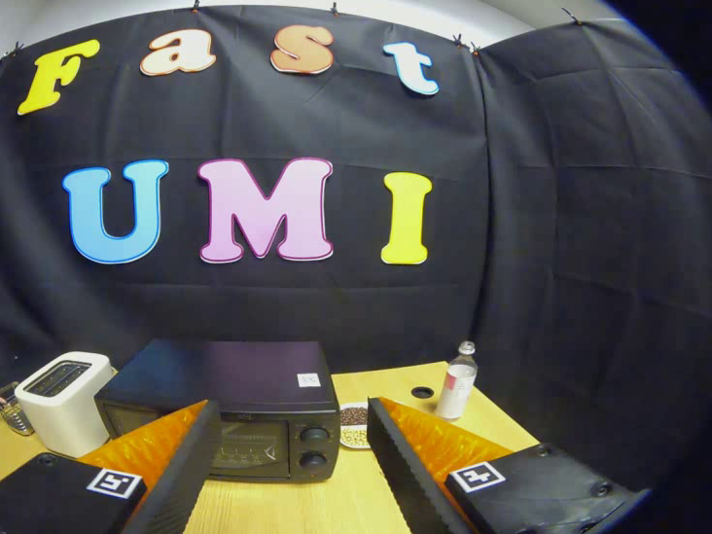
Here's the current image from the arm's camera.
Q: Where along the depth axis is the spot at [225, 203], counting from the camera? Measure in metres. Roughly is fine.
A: 0.77
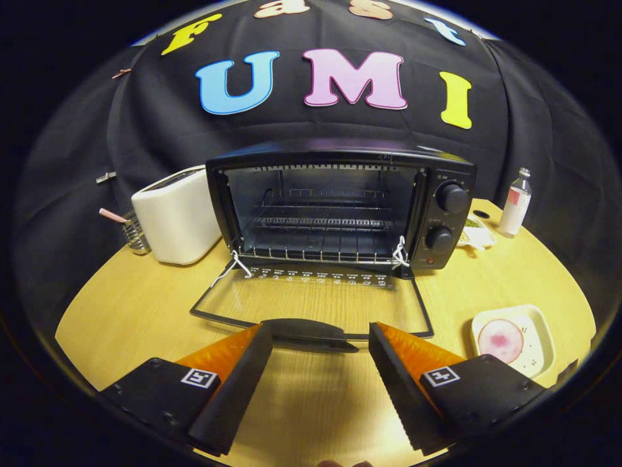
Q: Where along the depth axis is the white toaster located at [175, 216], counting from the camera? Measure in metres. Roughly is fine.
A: 0.29
